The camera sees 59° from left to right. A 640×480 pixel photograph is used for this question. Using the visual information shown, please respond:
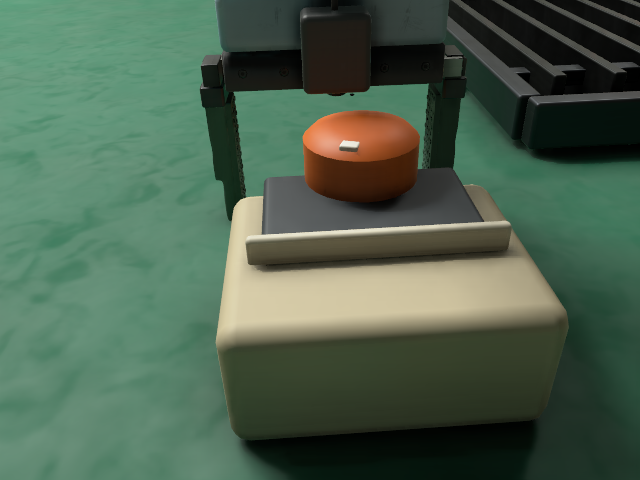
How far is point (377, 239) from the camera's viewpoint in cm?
21.0

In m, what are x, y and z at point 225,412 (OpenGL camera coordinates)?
(-0.037, -0.068, -0.224)

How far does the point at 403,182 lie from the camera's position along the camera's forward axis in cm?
24.3

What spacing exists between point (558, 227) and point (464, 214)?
129 millimetres

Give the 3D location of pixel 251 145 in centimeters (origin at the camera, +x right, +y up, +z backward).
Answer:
(-5.4, 7.4, -44.3)

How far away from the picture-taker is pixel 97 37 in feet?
2.494

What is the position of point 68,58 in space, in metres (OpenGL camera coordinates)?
(-0.300, 0.216, -0.675)

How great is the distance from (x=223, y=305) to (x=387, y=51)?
0.157 m

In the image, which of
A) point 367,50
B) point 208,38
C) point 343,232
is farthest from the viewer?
point 208,38

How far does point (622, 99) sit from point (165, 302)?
0.332 meters

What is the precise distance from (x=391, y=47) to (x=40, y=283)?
0.718 feet

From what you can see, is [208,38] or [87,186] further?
[208,38]

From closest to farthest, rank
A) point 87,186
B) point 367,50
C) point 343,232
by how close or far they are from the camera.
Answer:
point 343,232
point 367,50
point 87,186

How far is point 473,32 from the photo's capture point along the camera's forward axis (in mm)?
580

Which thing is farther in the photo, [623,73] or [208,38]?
[208,38]

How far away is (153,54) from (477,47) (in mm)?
383

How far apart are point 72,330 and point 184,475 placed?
0.342 feet

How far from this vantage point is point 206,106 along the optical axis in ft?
0.994

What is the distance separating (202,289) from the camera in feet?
0.956

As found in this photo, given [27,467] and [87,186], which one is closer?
[27,467]

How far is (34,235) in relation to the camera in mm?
341

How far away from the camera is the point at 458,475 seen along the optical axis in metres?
0.198

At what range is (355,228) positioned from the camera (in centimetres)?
22.3
